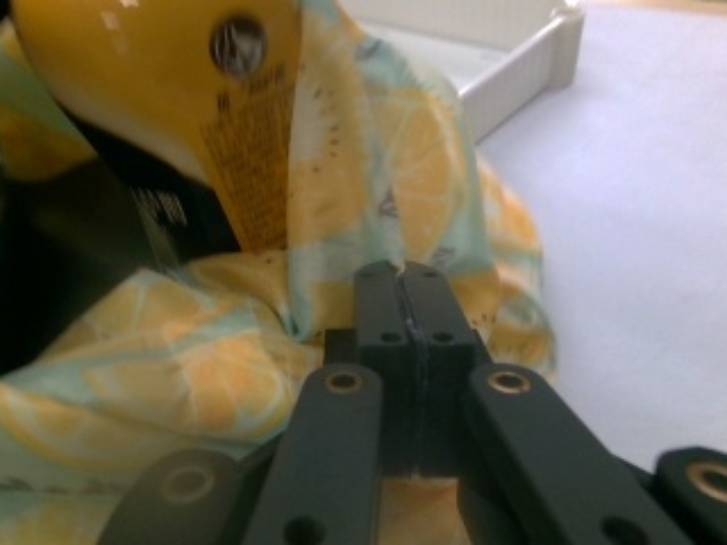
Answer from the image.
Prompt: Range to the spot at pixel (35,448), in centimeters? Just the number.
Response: 8.6

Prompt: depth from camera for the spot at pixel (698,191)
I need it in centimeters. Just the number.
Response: 20.5

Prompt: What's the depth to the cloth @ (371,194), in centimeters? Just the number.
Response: 11.1

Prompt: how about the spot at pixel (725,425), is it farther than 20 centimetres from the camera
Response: Nope.

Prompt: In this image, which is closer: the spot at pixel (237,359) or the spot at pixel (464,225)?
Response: spot at pixel (237,359)

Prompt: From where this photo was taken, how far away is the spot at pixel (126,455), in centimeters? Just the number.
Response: 8.9

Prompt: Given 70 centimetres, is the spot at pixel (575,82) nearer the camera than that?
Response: Yep.

